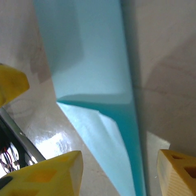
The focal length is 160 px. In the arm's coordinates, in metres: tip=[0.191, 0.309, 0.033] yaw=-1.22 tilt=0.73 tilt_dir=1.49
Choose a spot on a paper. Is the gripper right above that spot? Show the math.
Paper: pixel (90, 61)
Spot straight below the gripper: (139, 145)
Offset right in the picture ≈ -0.043 m
Offset up in the picture ≈ 0.057 m
Picture right, in the arm's axes = (cos(yaw), sin(yaw)) = (cos(-1.22), sin(-1.22)) = (0.344, -0.939)
Picture up, in the arm's axes = (-sin(yaw), cos(yaw)) = (0.939, 0.344)
Move = offset right × picture right + offset up × picture up = -0.043 × (0.344, -0.939) + 0.057 × (0.939, 0.344) = (0.039, 0.060) m
New position = tip + move = (0.191, 0.309) + (0.039, 0.060) = (0.230, 0.369) m
Length of the move = √(0.039² + 0.060²) = 0.072 m
Lined up (within 0.02 m)? 0.072 ≥ 0.02, so no
